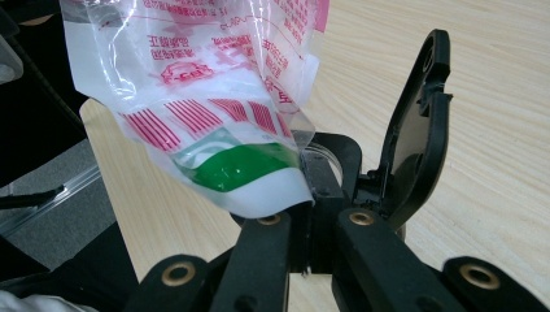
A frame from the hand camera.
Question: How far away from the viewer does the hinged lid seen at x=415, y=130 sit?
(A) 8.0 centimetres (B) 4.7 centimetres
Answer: A

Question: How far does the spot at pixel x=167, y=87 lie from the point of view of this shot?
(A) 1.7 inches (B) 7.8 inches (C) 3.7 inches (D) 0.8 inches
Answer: C

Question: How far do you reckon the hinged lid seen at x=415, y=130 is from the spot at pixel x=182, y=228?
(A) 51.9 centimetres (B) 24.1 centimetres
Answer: B

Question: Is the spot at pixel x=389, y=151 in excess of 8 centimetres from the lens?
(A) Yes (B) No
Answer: A

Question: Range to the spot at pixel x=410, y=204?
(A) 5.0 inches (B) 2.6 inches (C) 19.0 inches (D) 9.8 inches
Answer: B

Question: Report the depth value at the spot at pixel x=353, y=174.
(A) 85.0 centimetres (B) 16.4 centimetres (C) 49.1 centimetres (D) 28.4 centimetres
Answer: B

